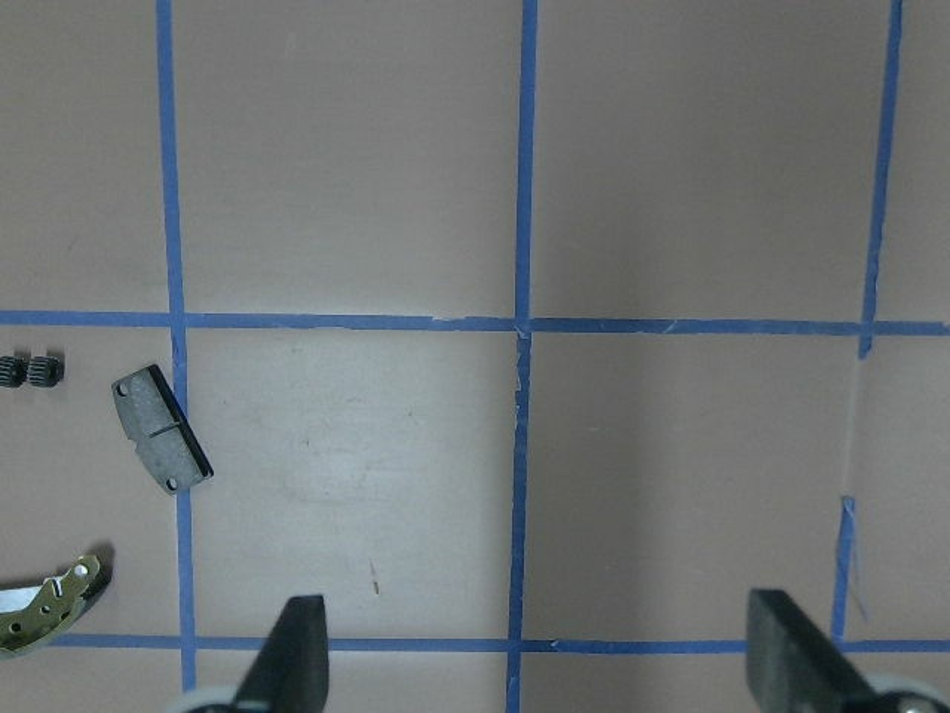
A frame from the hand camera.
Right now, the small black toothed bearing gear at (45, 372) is 43.8 centimeters from the gripper tips.
